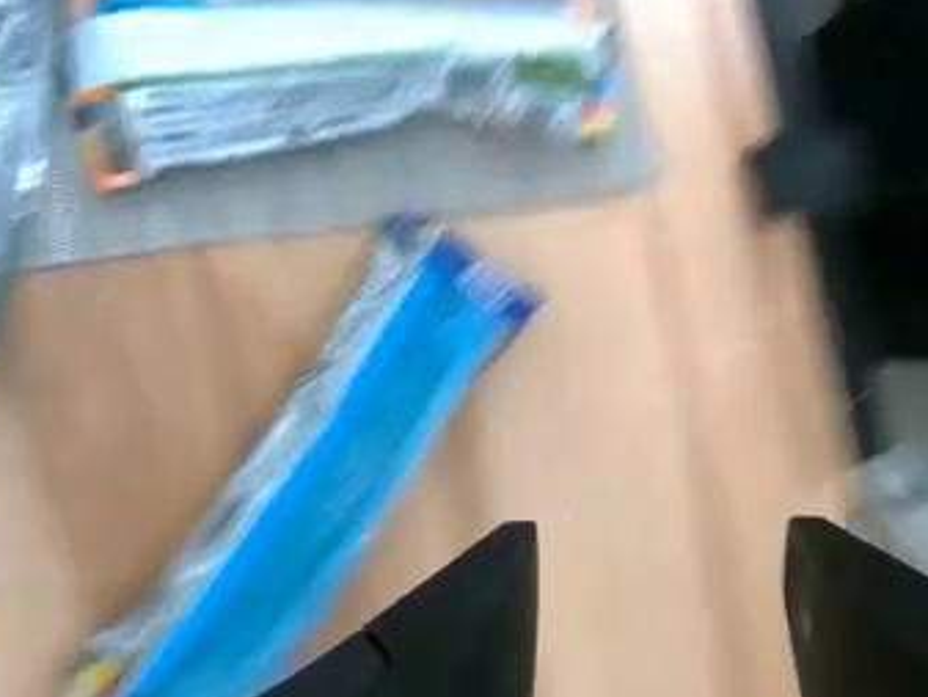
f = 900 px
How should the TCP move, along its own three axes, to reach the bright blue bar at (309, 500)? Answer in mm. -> Left: 73 millimeters / down: 32 millimeters / forward: 83 millimeters.
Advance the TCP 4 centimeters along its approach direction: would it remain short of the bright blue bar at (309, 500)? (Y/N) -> Y.
